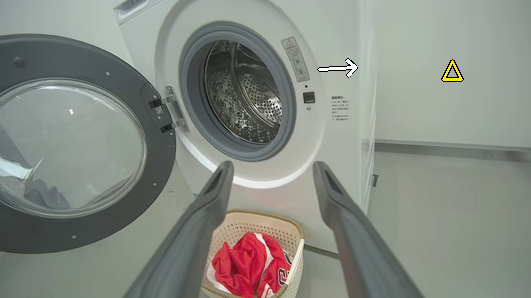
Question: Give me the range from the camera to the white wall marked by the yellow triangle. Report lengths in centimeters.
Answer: 69.6

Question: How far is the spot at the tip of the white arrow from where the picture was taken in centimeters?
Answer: 31.1

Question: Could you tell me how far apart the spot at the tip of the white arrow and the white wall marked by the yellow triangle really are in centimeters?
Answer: 68.8

